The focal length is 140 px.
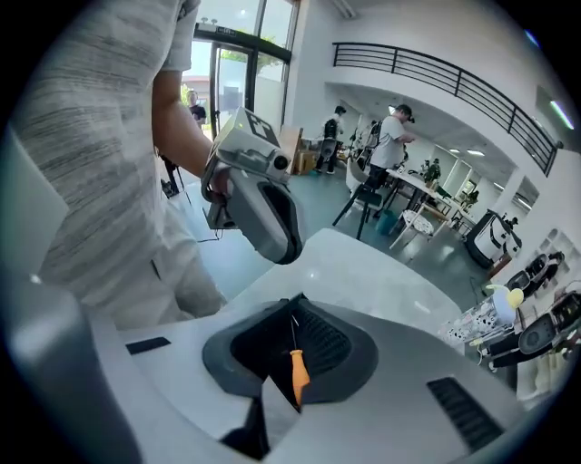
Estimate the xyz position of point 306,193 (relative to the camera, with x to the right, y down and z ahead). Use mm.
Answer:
(185, -658, 2297)

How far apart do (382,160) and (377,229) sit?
3.158ft

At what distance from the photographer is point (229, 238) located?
1.36m

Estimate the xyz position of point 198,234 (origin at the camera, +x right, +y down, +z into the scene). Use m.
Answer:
(-1.062, 0.029, 1.310)

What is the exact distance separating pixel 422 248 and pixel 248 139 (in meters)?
2.55

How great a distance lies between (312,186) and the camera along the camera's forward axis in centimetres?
253.6

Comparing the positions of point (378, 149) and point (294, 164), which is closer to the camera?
point (378, 149)

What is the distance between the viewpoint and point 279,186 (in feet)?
0.55

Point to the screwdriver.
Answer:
[299, 372]

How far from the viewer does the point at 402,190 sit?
6.884 feet

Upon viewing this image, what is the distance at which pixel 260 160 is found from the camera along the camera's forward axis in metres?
0.14

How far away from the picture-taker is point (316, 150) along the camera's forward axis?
10.468ft

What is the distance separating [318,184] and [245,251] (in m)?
2.01

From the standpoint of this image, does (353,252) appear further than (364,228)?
No

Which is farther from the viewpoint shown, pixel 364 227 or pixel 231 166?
pixel 364 227

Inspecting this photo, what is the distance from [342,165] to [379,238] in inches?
131.16

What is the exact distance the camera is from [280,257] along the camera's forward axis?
10.6cm

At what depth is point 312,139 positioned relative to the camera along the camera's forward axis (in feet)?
10.21
